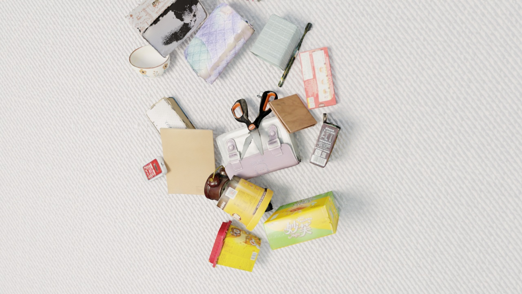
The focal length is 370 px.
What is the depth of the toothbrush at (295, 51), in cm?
100.4
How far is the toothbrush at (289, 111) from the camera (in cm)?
102.3
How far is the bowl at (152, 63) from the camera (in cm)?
108.0
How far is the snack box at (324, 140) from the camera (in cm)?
95.3
